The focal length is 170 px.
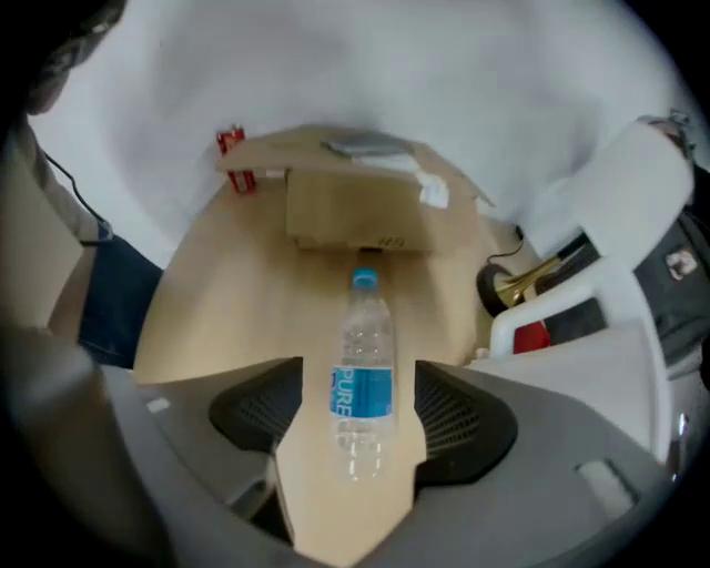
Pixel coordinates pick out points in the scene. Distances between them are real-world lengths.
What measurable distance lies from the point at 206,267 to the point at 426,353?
1.433 ft

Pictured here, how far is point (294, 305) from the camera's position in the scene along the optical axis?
0.858 feet

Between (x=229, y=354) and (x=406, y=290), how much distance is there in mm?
319

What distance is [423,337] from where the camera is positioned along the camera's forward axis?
0.877 ft

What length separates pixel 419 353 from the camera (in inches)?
9.95

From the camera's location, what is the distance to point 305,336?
0.786ft

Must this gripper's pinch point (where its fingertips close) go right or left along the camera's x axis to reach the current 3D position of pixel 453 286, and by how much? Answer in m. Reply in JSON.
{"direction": "right", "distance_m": 0.216}

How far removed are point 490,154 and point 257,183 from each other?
768 millimetres

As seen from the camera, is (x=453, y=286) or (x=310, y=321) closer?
(x=310, y=321)

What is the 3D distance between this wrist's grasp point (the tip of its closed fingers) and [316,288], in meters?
0.191

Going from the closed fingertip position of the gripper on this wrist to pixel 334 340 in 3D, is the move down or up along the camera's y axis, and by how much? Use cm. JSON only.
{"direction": "down", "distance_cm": 3.6}

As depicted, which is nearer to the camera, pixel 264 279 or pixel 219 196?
pixel 264 279

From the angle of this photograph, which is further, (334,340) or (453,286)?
(453,286)

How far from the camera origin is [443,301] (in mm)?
312

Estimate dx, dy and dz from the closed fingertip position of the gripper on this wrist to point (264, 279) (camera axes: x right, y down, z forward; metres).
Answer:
(-0.157, -0.057, 0.169)

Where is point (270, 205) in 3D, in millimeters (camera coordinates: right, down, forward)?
(-218, -190, 372)

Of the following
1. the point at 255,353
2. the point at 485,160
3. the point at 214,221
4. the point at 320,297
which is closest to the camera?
the point at 255,353

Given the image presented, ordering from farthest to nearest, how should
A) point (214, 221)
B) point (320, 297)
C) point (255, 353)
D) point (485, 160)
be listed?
point (485, 160), point (214, 221), point (320, 297), point (255, 353)

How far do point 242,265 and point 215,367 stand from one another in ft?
0.602

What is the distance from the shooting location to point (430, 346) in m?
0.261

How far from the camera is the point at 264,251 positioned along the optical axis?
0.305 metres

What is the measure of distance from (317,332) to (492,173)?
0.749 meters

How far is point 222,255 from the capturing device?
0.284 metres

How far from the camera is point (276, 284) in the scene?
275 mm

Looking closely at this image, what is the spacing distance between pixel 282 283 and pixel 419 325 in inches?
9.90

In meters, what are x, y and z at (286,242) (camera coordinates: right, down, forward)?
(-0.144, -0.080, 0.323)

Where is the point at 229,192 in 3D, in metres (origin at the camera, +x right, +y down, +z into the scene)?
(-0.372, -0.259, 0.383)
